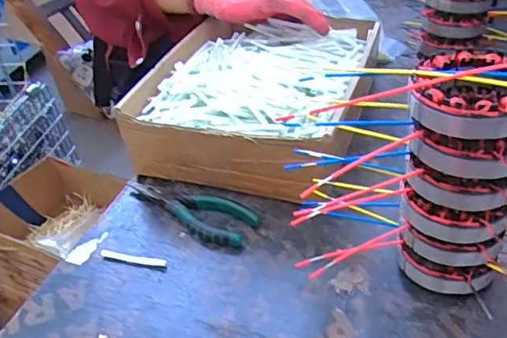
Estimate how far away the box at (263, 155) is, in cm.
64.6
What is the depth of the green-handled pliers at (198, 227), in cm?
54.8
